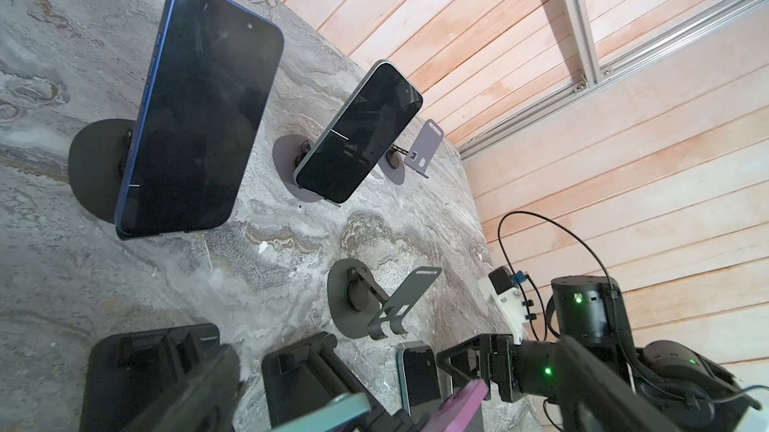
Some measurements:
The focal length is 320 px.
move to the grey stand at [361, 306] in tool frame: Left 3.8 cm, down 19.2 cm, forward 18.9 cm
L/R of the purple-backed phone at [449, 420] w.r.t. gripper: Right
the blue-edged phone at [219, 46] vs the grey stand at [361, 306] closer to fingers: The blue-edged phone
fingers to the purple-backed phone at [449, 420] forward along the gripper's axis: 3.9 cm
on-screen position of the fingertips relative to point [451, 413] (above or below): Above
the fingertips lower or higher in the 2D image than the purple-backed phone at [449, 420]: Higher
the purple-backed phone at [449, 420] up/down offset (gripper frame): Down 11.0 cm
